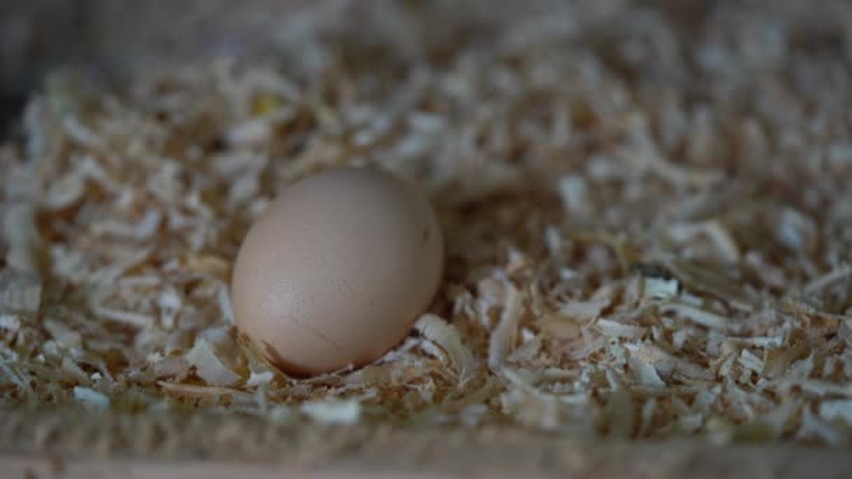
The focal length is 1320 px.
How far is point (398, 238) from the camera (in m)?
0.301
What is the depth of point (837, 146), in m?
0.391
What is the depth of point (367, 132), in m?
0.389
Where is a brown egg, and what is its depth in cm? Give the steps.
Pixel: (338, 269)
Opposite edges: (257, 342), (422, 196)
Span in pixels = √((422 - 257)² + (342 - 196)²) = 220 px
Actual span ≈ 5.0 cm
Distance from the camera = focal length × actual span / span in pixels = 1320 × 5.0 / 220 = 30.0 cm
